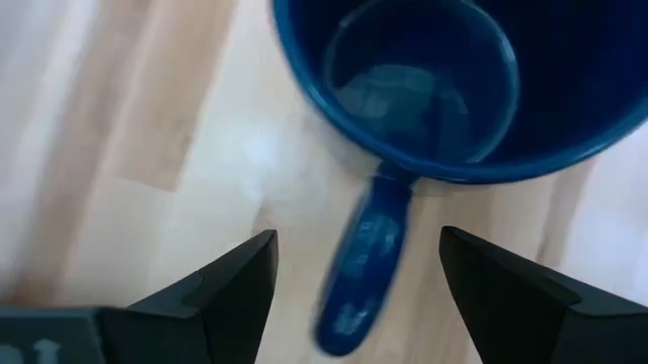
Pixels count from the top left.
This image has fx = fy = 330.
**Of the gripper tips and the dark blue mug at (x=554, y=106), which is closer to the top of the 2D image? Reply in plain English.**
The dark blue mug at (x=554, y=106) is closer to the top edge than the gripper tips.

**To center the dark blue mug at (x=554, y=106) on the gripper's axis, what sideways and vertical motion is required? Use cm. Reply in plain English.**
The in-plane displacement from the gripper axis to the dark blue mug at (x=554, y=106) amounts to 7.5 cm right and 4.2 cm up.

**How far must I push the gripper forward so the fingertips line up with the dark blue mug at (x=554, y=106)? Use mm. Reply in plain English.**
The approach-axis offset between the TCP and the dark blue mug at (x=554, y=106) is 29 mm.

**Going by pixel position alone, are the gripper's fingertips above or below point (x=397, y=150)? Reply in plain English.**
In the frame, the gripper's fingertips are below point (x=397, y=150).

